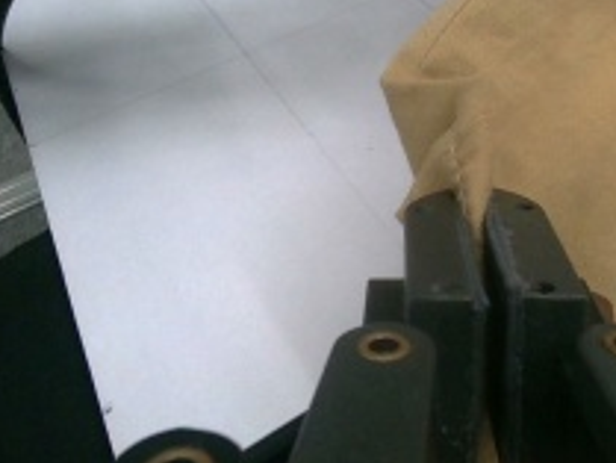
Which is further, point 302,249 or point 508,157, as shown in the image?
point 302,249

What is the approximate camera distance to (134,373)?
0.729 ft

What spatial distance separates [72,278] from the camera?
0.839ft

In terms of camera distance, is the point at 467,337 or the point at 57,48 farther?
the point at 57,48

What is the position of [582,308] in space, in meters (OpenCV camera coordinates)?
(0.032, 0.009, 0.072)

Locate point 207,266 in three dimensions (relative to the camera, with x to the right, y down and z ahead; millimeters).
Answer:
(-35, 13, 244)

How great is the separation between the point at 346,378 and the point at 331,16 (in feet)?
0.969

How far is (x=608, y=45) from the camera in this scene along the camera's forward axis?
150mm

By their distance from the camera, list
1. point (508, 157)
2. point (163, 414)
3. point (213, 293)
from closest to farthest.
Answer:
1. point (508, 157)
2. point (163, 414)
3. point (213, 293)

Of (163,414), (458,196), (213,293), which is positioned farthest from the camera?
(213,293)

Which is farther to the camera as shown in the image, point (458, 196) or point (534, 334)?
point (458, 196)

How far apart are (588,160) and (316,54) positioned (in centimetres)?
19.5

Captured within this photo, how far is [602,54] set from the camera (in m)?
0.150

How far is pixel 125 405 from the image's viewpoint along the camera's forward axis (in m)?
0.216

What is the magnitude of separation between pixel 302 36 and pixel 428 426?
0.292m

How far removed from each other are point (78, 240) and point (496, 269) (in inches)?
8.53

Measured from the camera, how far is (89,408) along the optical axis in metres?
0.305

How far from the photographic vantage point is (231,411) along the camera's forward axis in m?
0.205

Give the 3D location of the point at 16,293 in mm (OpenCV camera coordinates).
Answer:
(-150, 32, 363)

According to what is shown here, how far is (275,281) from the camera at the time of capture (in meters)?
0.232

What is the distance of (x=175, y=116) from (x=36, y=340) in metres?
0.131

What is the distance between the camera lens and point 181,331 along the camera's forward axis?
0.749 feet

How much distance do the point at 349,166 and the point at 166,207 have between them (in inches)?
2.94
